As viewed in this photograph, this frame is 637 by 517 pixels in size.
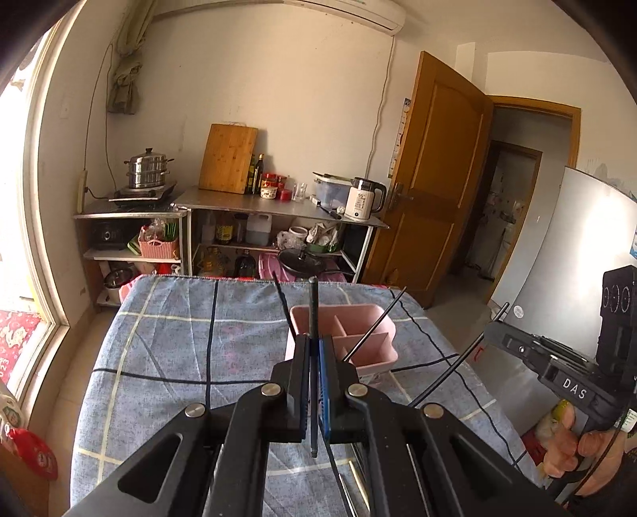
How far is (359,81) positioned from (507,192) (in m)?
3.050

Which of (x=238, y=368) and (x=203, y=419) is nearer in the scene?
(x=203, y=419)

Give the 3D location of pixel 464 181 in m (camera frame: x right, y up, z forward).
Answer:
(1.116, 0.723, 1.480)

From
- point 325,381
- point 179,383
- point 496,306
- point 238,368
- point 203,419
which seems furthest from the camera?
point 496,306

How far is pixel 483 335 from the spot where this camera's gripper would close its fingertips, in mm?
147

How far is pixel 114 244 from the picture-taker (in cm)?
106.2

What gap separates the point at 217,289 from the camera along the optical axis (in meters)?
0.552

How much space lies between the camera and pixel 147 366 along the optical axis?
12.60 inches

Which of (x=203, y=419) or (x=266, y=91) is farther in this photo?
(x=266, y=91)

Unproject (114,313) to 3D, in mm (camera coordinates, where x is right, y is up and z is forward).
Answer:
(-1279, -221, 1160)

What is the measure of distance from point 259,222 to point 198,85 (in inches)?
41.85

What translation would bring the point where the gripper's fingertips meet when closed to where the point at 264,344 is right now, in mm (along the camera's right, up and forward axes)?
(-95, -88, 307)

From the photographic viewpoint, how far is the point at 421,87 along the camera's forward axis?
3.468 ft

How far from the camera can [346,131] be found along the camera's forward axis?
4.820 feet

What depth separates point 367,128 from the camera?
1483 millimetres

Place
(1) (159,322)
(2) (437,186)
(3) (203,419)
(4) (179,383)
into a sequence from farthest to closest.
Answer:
(2) (437,186), (1) (159,322), (4) (179,383), (3) (203,419)

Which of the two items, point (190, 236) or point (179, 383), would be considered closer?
point (179, 383)

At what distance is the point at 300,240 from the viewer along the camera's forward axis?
5.302ft

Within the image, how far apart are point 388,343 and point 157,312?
45.1 centimetres

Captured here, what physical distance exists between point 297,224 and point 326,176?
43.7 cm

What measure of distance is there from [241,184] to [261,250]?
455mm

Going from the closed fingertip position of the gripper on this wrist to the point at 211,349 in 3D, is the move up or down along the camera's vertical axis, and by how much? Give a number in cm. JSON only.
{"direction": "down", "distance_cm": 9.2}

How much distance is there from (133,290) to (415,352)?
2.218ft

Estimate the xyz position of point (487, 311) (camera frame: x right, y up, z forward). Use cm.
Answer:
(201.6, -39.4, 234.7)

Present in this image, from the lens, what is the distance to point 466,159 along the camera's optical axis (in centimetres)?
138.0

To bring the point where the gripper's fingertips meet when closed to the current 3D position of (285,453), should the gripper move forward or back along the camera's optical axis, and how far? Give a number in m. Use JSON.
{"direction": "forward", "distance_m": 0.137}

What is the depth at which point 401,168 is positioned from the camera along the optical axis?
1.338 meters
